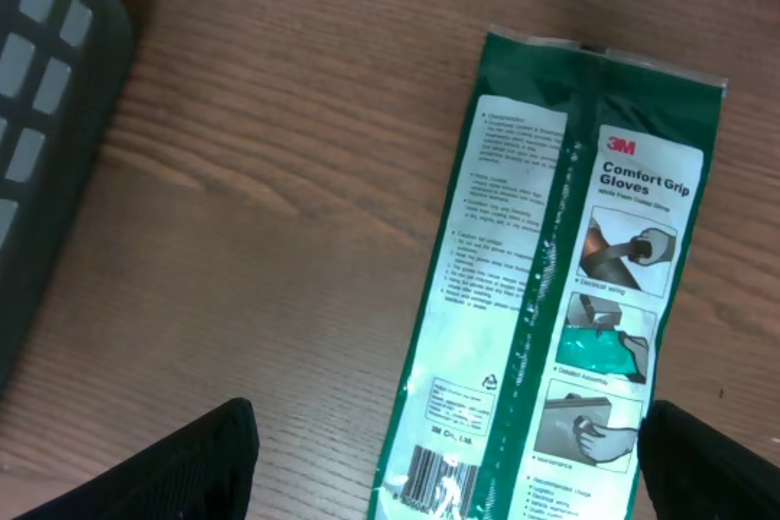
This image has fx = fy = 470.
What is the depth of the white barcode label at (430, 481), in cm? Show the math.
Physical size ≈ 3.5 cm
Opposite edges: (408, 475), (471, 494)
Size in pixels = √((471 − 408)² + (494 − 475)²) = 66 px
Distance = focal length × physical size / size in pixels = 470 × 3.5 / 66 = 24.9 cm
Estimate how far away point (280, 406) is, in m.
0.264
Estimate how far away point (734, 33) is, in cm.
26.7
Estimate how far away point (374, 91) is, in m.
0.274
